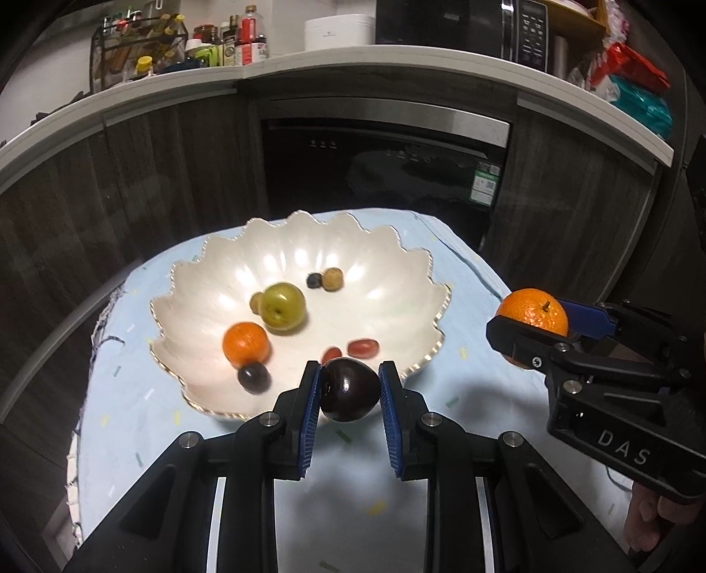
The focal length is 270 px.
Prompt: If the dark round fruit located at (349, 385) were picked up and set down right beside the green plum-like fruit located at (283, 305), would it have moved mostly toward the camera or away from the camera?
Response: away from the camera

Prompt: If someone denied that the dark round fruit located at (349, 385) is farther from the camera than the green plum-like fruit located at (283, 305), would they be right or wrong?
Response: right

